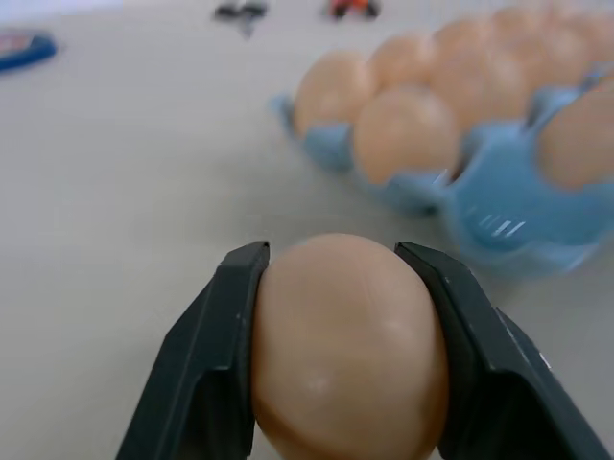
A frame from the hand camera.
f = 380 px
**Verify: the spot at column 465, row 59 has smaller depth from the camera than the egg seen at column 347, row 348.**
no

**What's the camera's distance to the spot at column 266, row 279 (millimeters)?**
77 mm

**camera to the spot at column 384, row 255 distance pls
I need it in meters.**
0.079 m

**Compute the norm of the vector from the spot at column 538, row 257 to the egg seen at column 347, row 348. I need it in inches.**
3.4 in

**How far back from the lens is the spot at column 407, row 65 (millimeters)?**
166 mm

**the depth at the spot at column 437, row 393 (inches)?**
2.5 in

